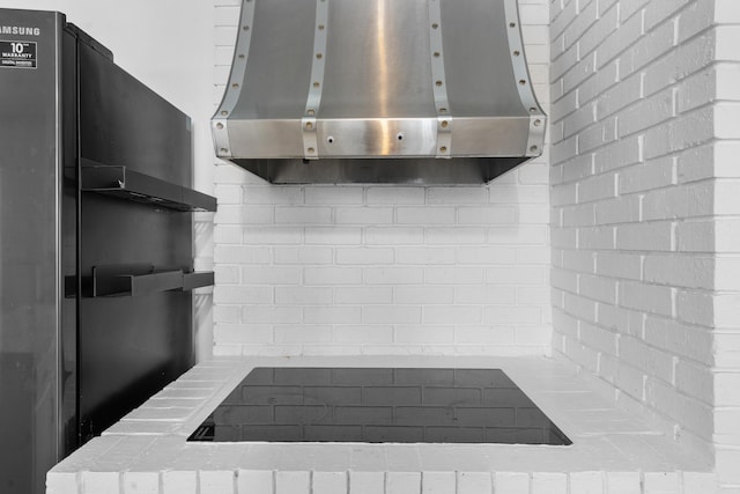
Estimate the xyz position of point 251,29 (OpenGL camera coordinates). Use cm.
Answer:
(-35, 65, -158)

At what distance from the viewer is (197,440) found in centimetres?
116

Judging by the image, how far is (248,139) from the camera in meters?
1.36

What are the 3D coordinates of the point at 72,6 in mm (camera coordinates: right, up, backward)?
(-1122, 906, -1985)

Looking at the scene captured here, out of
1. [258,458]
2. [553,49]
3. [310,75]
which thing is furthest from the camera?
[553,49]

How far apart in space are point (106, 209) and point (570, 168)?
1.39 meters

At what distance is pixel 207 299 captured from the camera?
6.70 feet

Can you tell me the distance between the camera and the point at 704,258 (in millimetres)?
1029

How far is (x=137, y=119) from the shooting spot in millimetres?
1484

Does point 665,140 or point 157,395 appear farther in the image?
point 157,395

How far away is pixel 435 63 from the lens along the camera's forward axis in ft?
4.84

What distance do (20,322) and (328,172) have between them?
1.08 metres

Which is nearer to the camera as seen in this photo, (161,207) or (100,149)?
(100,149)

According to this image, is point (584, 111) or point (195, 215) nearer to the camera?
point (584, 111)

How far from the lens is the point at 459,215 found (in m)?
1.95

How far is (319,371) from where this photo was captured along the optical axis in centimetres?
174

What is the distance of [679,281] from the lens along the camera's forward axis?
1.12 metres

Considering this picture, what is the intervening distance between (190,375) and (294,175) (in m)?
0.77

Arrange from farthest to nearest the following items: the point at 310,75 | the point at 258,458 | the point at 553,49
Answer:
the point at 553,49, the point at 310,75, the point at 258,458

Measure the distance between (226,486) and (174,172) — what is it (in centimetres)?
113

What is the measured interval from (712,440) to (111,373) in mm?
1343

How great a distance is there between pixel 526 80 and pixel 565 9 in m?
0.52

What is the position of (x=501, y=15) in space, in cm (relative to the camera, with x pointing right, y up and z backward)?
(39, 68, -156)
